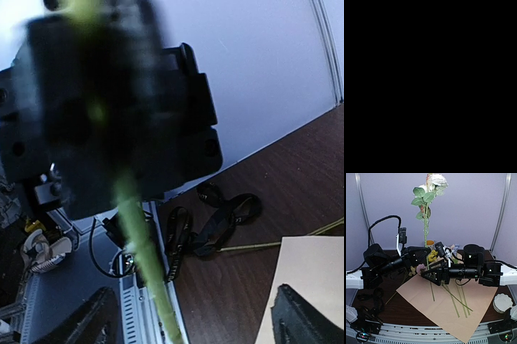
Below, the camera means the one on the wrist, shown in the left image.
1. The black ribbon @ 219,218 left of the gripper? Write 1 for yes and 0 for no.
0
2. So how far away from us is the black ribbon @ 219,218 in this picture?
0.519 m.
